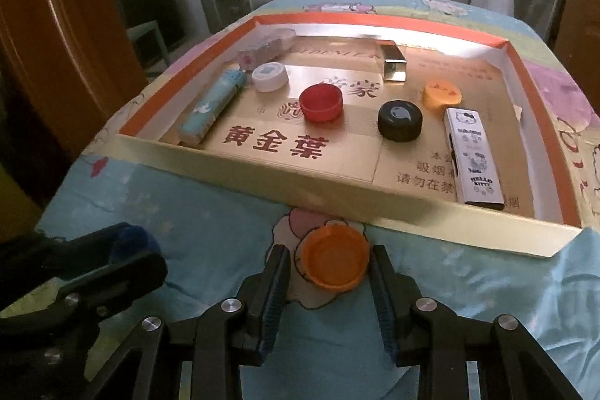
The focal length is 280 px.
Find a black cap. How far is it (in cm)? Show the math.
Location: (399, 116)
Edge pixels: (377, 121), (422, 121)
Apparent span = 422 - 377 = 45 px
Actual span ≈ 2.9 cm
Depth = focal length * actual span / apparent span = 280 * 2.9 / 45 = 18.0 cm
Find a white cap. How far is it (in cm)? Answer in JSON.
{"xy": [270, 76], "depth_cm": 20.5}
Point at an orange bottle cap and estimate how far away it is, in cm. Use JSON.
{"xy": [335, 253], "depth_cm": 12.2}
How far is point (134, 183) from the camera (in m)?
0.169
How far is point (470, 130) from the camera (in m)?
0.156
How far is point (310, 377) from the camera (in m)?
0.093
